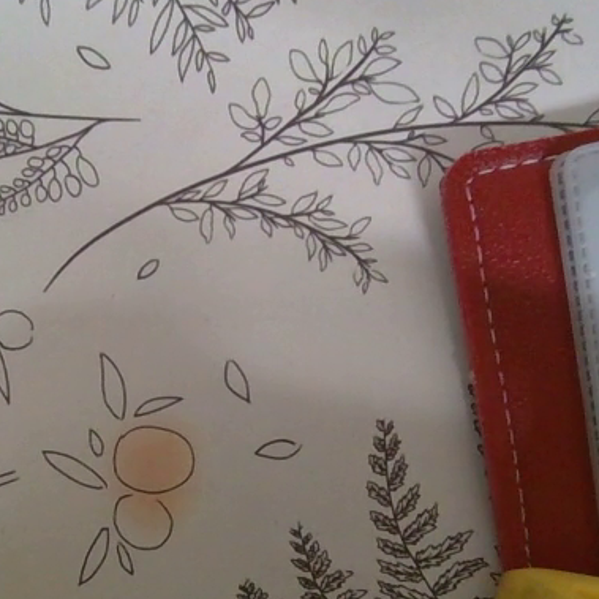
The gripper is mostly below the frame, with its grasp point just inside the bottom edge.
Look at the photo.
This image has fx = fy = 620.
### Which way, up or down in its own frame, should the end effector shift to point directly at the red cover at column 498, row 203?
Up.

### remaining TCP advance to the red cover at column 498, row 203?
Approx. 2.1 centimeters.

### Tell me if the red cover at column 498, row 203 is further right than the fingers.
Yes.

